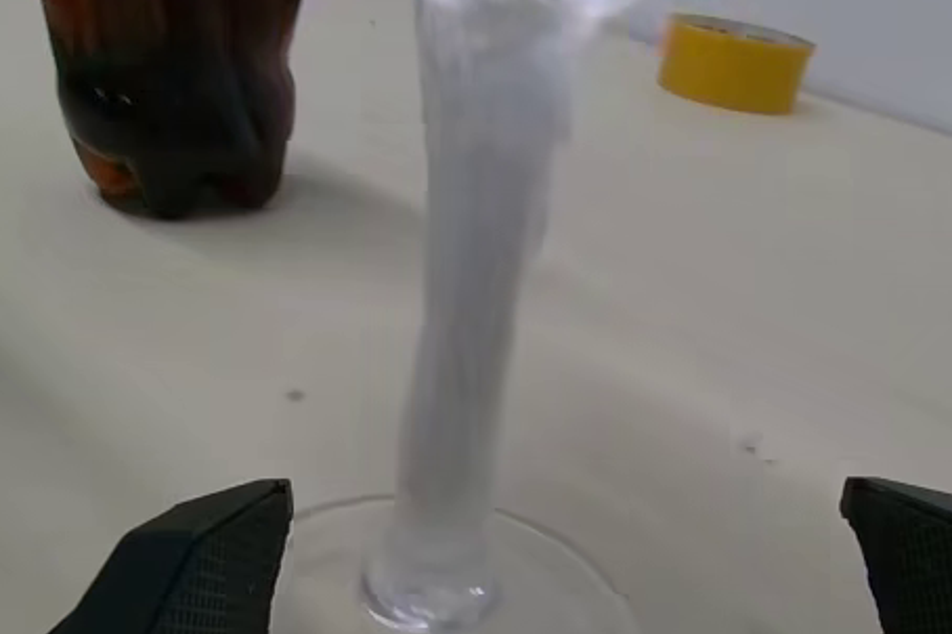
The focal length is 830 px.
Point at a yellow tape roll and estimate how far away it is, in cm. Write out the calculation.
Pixel: (734, 61)
Opposite edges: (660, 51), (802, 79)
Span in the image = sqrt((802 - 660)**2 + (79 - 51)**2) = 145 px
Real span ~ 8.5 cm
Distance from the camera = focal length * real span / span in the image = 830 * 8.5 / 145 = 48.7 cm
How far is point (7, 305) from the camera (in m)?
0.20
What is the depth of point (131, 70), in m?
0.22
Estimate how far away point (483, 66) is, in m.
0.07
